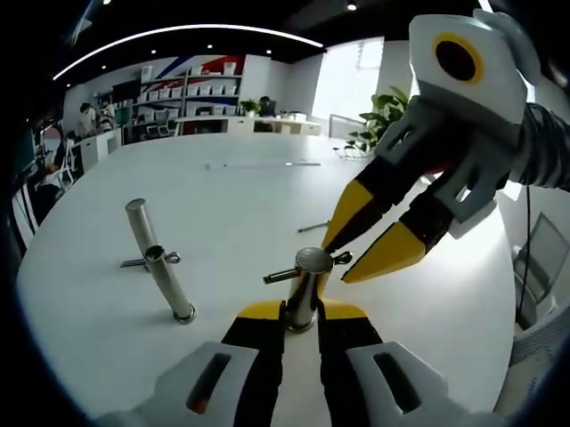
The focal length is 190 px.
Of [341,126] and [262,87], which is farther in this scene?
[262,87]

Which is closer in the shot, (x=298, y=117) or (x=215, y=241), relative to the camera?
(x=215, y=241)

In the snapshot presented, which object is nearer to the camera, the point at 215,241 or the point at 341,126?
the point at 215,241

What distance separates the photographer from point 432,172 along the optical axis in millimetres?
100

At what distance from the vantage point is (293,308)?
0.11 m

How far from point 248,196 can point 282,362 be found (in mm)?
237

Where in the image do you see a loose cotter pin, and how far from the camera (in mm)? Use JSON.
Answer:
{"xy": [313, 228], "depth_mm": 237}

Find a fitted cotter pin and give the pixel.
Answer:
(146,261)

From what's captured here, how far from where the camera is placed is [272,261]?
0.583 feet

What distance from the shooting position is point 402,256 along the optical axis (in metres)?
0.08

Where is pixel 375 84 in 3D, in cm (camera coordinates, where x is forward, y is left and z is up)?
(241.2, -133.0, 223.6)

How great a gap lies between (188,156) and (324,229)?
0.43 metres

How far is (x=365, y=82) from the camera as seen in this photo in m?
2.56

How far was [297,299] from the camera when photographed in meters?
0.10

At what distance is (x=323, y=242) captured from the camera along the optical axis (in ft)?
0.39

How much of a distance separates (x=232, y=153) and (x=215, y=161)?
0.10 m

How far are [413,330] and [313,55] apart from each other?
5449 mm

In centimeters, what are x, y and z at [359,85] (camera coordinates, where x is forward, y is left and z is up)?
(269.9, -114.4, 239.7)

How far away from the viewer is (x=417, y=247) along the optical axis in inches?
3.14
